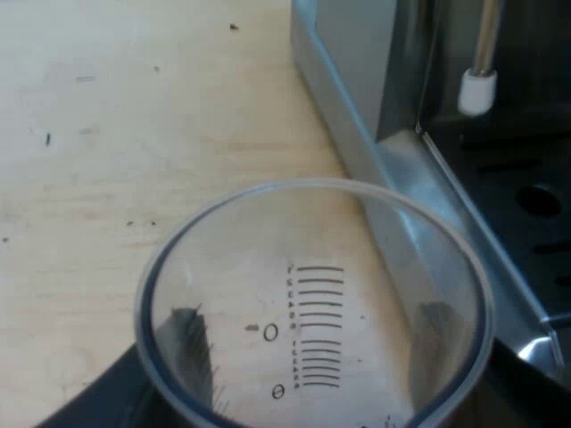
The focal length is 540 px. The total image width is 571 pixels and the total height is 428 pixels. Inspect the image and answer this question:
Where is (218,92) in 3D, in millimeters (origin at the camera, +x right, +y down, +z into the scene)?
(-51, -93, 372)

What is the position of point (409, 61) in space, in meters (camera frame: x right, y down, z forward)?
(0.049, -0.071, 0.230)

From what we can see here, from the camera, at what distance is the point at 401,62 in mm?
231

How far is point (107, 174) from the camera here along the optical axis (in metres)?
0.312

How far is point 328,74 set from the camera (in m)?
0.306

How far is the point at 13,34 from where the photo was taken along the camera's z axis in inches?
16.50

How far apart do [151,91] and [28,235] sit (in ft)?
0.458

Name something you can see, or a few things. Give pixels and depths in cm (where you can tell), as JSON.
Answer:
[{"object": "measuring glass", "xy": [312, 267]}, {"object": "wooden table", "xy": [107, 134], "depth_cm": 33.7}, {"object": "espresso machine", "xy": [358, 80], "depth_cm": 26.7}]

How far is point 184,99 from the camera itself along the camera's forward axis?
36.5 centimetres

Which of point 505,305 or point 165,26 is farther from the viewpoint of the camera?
point 165,26

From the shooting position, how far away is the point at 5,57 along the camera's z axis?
0.395 metres

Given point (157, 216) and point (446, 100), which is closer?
point (446, 100)

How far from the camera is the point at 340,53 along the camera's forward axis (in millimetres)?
291

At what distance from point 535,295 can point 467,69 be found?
100mm

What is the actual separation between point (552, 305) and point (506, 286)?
0.016m

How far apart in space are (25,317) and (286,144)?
0.568ft

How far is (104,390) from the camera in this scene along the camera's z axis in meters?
0.083
